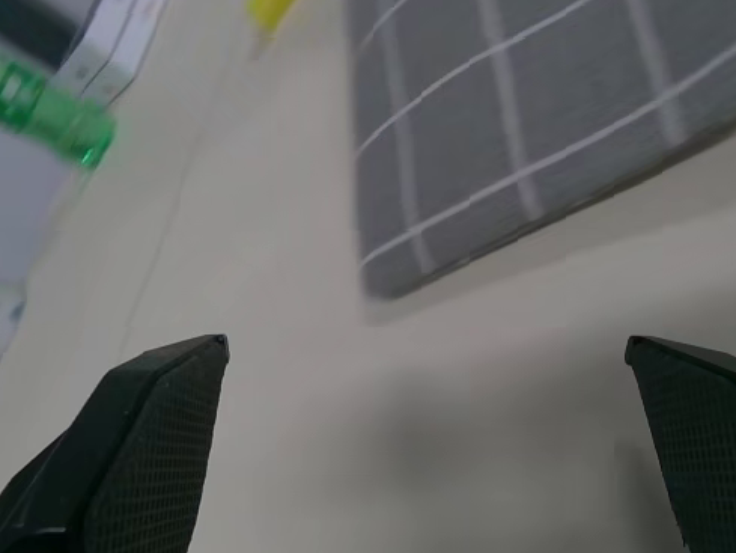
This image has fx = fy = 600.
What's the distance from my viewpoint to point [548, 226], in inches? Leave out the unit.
6
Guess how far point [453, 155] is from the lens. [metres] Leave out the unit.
0.17
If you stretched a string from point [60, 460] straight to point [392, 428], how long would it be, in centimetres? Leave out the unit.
10
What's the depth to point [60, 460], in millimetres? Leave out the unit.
61
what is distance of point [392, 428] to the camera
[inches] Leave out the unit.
6
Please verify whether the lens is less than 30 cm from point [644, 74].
yes
